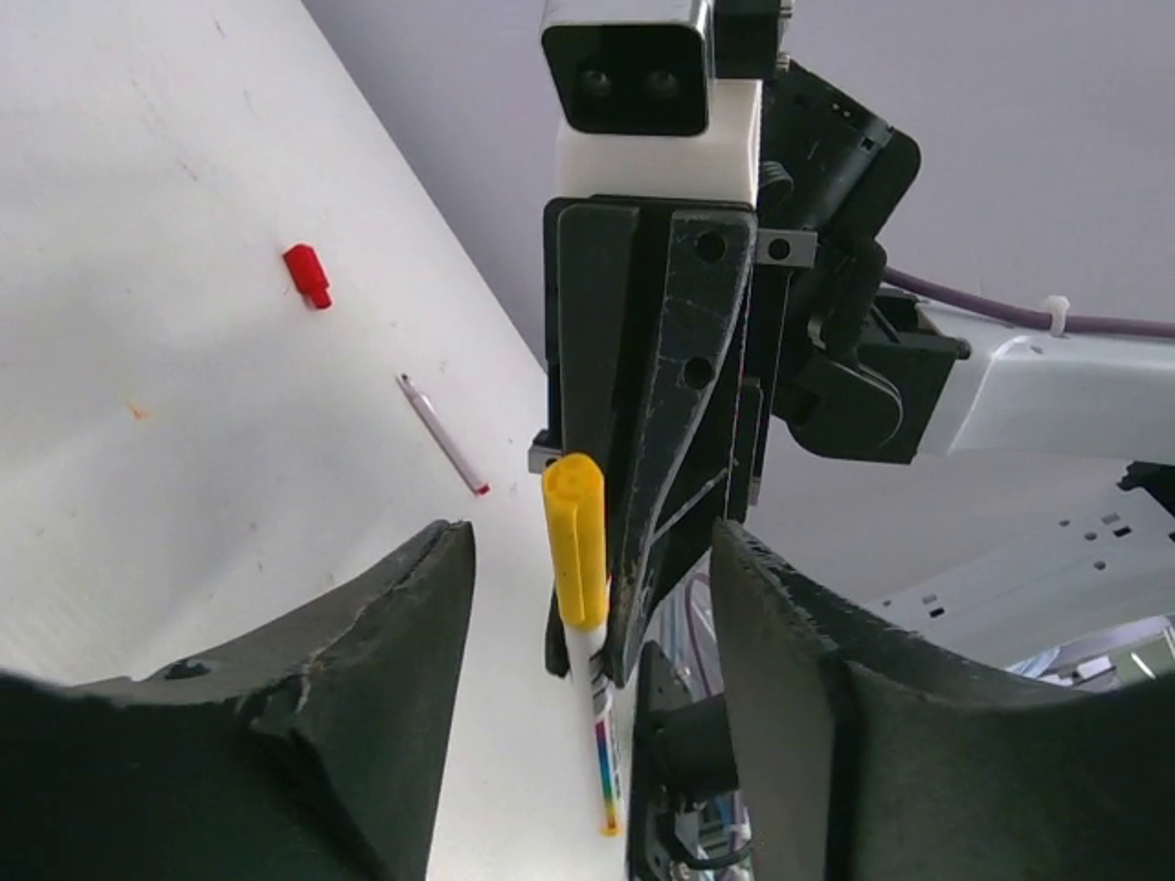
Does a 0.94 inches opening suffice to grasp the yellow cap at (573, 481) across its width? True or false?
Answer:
True
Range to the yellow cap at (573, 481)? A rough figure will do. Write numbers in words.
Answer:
Six inches
